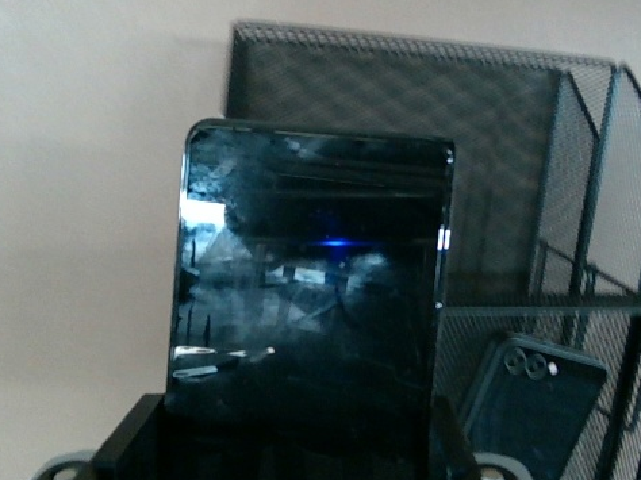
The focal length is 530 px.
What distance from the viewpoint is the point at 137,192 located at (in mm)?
369

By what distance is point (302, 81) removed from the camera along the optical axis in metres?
0.362

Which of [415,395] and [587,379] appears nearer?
[415,395]

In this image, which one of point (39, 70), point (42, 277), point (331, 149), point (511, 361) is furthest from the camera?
point (42, 277)

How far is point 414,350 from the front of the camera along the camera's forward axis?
14.3 cm

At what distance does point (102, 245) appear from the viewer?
37.5 centimetres

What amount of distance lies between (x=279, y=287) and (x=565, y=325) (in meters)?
0.209

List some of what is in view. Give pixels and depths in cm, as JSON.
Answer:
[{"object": "long slim black phone", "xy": [310, 292], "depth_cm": 14.3}, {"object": "small squarish black phone", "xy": [533, 403], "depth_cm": 28.9}, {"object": "organizer", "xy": [438, 116], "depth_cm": 38.2}]

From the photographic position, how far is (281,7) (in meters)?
0.351

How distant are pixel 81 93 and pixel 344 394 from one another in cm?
29.7

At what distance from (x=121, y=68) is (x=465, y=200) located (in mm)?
265

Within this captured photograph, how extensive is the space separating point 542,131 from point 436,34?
11.2 centimetres

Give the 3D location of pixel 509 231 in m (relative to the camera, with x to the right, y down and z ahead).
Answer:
(0.151, -0.007, 0.414)

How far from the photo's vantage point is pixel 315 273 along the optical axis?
0.143 meters

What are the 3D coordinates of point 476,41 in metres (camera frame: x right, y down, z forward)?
(0.114, -0.146, 0.376)

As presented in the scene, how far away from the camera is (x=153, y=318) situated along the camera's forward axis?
39.3 cm

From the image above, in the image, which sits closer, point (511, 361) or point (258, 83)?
point (511, 361)

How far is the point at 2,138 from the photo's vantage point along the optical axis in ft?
1.145
